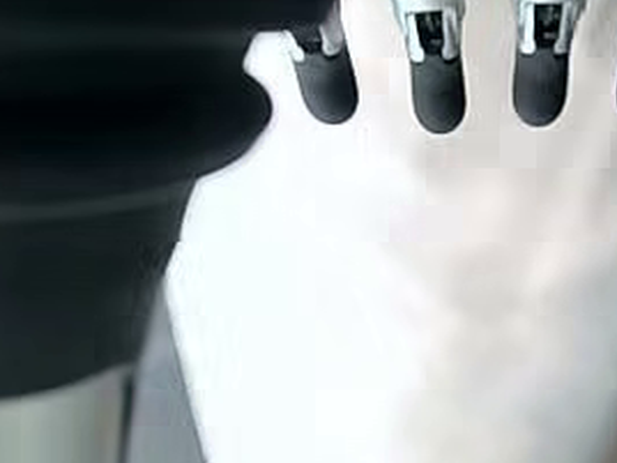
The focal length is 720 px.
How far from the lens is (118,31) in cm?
6.2

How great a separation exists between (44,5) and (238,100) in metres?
0.02

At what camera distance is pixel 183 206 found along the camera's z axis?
0.08m

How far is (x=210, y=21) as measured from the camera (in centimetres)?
6.5

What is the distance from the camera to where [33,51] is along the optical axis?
61 mm

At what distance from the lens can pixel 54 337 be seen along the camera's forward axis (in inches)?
2.98

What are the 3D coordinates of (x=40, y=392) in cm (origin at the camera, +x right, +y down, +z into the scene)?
(-2.6, 1.6, 7.8)

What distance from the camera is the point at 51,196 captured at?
0.07 meters

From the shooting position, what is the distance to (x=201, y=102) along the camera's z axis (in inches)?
2.75

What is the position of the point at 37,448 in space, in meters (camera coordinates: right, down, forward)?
(-0.028, 0.023, 0.081)

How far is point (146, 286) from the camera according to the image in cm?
8.1

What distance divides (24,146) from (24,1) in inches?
0.46

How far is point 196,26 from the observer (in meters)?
0.07

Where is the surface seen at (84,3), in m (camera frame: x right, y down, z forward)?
(-0.017, -0.017, 0.059)
